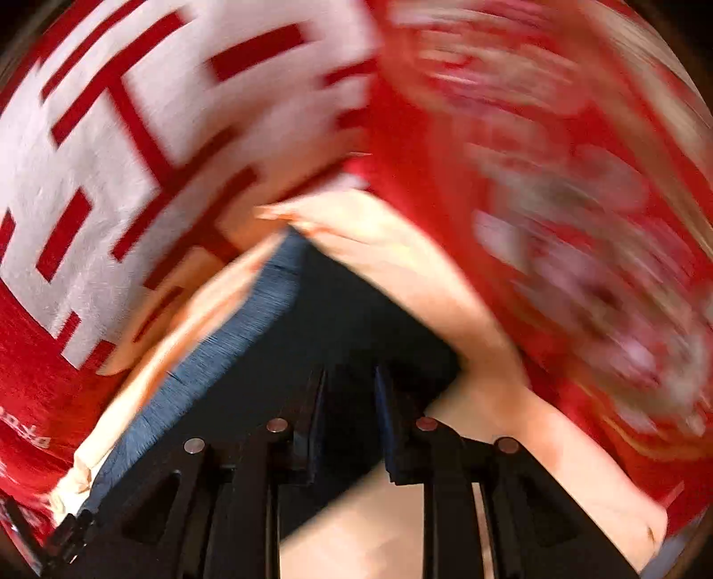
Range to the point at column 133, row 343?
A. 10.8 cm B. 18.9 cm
B.
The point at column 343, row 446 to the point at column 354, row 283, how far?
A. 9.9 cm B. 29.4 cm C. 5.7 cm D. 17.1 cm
A.
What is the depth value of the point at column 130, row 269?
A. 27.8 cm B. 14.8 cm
B.
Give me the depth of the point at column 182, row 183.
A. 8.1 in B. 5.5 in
B.
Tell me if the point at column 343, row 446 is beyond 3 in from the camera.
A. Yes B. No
A.
